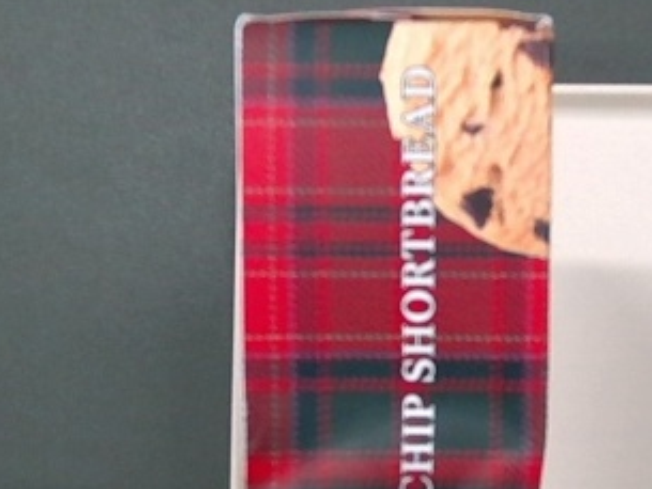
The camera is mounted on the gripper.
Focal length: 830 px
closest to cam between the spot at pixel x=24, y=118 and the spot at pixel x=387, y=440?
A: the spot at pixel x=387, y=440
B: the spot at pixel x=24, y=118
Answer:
A
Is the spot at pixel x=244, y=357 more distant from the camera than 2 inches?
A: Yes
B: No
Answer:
A
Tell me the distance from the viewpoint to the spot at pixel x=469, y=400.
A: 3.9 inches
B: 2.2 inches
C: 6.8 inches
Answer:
A
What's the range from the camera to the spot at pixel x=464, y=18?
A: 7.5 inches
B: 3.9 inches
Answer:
B
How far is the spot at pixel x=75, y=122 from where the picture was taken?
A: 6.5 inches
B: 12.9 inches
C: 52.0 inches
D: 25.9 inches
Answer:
B
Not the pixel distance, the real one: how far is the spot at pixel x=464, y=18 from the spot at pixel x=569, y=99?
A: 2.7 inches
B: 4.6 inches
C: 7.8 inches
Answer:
C
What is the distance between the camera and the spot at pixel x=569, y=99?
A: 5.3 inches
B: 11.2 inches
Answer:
B
